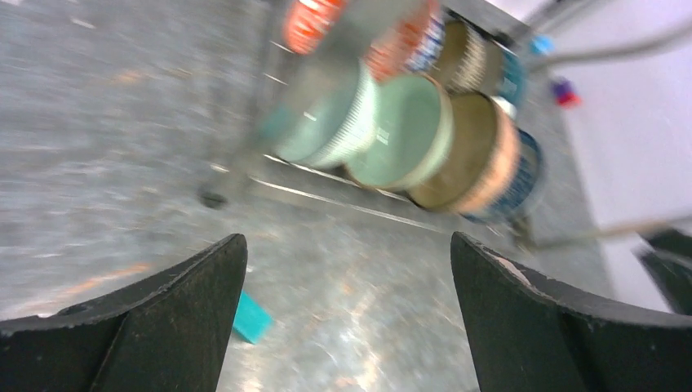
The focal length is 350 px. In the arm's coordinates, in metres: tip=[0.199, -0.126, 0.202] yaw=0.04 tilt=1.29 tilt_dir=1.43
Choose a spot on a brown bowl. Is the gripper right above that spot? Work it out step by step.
Brown bowl: pixel (472, 180)
Where the gripper would land: (226, 286)
Gap right in the picture ~ 0.169 m
Gap up in the picture ~ 0.088 m
Picture right, in the arm's axes = (cos(yaw), sin(yaw)) = (cos(0.04), sin(0.04)) = (0.999, 0.040)
Picture up, in the arm's axes = (-sin(yaw), cos(yaw)) = (-0.040, 0.999)
Move = gap right * picture right + gap up * picture up = 0.169 * (0.999, 0.040) + 0.088 * (-0.040, 0.999) = (0.165, 0.095) m
Goal = tip + move = (0.199, -0.126) + (0.165, 0.095) = (0.364, -0.031) m
Distance to move = sqrt(0.165**2 + 0.095**2) = 0.190 m
Lined up (within 0.02 m)? 0.190 >= 0.02, so no
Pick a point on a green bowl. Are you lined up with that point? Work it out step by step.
Green bowl: pixel (405, 157)
Where the gripper would land: (226, 286)
Gap right in the picture ~ 0.126 m
Gap up in the picture ~ 0.115 m
Picture right, in the arm's axes = (cos(yaw), sin(yaw)) = (cos(0.04), sin(0.04)) = (0.999, 0.040)
Picture up, in the arm's axes = (-sin(yaw), cos(yaw)) = (-0.040, 0.999)
Move = gap right * picture right + gap up * picture up = 0.126 * (0.999, 0.040) + 0.115 * (-0.040, 0.999) = (0.121, 0.120) m
Goal = tip + move = (0.199, -0.126) + (0.121, 0.120) = (0.320, -0.006) m
Distance to move = sqrt(0.121**2 + 0.120**2) = 0.170 m
Lined up (within 0.02 m)? 0.170 >= 0.02, so no
